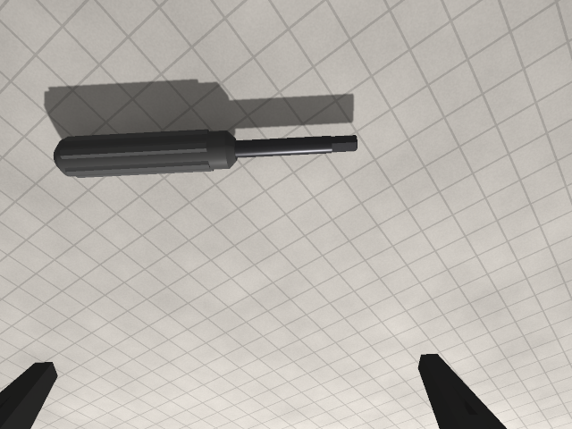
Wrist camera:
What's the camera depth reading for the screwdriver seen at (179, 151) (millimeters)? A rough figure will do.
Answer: 143
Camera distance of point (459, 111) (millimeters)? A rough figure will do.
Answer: 151
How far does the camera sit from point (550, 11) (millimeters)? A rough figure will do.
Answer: 132
